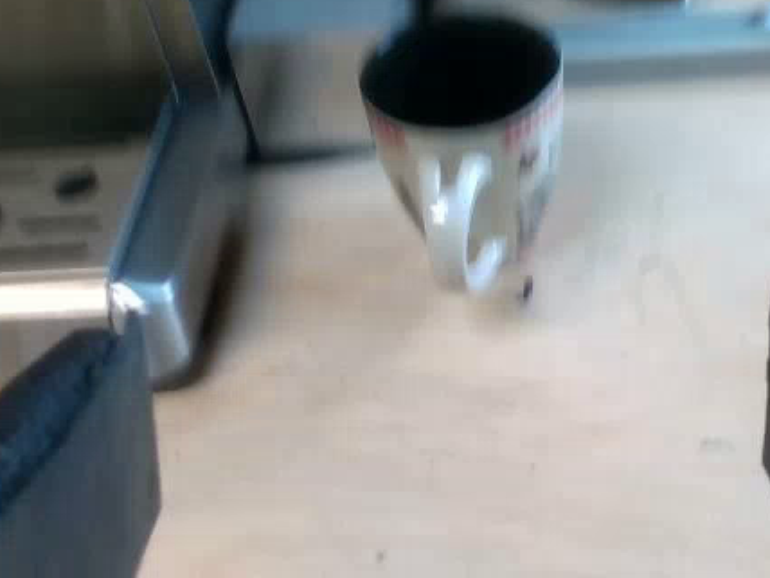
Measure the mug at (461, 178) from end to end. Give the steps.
Real span ≈ 12.0 cm
Opposite edges: (461, 13), (461, 290)
Span in pixels = 290 − 13 = 277 px
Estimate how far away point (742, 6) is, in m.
0.609
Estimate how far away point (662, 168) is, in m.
0.531
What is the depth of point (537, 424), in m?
0.431
